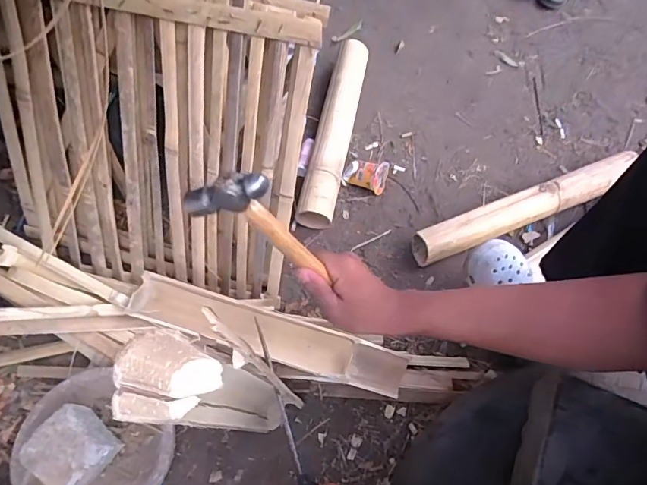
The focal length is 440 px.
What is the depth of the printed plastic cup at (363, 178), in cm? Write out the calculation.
Edges: (342, 178), (387, 178)
Physical span ≈ 10.1 cm
Apparent span = 387 - 342 = 45 px
Depth = focal length · physical span / apparent span = 440 · 10.1 / 45 = 98.8 cm
